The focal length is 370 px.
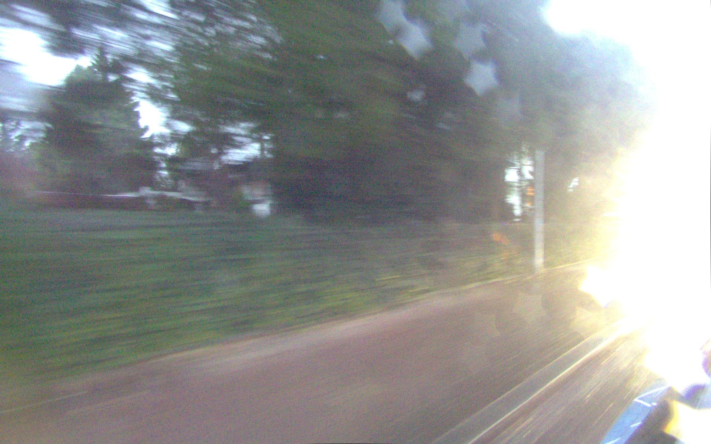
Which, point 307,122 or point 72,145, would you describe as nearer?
point 307,122

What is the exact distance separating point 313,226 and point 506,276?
17.1 feet

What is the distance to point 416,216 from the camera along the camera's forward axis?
230 inches

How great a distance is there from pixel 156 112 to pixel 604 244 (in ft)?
49.5

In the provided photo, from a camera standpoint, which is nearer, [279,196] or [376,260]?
[279,196]

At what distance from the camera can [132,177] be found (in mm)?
8585

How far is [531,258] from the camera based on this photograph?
8871 mm

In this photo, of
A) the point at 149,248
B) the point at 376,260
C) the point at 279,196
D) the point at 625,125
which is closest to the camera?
the point at 149,248

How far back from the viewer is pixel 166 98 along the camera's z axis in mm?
2851

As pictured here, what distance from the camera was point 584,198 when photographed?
36.0 ft

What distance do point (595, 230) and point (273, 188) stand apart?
1145cm

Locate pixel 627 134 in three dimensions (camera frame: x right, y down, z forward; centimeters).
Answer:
(710, -205, 942)

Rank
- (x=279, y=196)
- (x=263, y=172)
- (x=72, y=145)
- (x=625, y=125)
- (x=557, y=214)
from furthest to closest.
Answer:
(x=557, y=214) → (x=625, y=125) → (x=72, y=145) → (x=279, y=196) → (x=263, y=172)

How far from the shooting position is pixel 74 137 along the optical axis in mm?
7783

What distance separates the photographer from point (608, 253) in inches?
526

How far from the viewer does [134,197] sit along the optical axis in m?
9.07

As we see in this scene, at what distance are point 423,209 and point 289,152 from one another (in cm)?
279

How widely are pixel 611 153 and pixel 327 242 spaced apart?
8.62 m

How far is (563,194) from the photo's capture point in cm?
1019

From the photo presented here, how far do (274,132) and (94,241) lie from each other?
5.67 ft

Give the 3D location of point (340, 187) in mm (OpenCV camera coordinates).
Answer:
(-145, -405, 5004)

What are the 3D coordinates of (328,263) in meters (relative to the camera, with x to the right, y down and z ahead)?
(-0.29, 0.58, 4.79)

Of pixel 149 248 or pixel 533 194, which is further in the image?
pixel 533 194
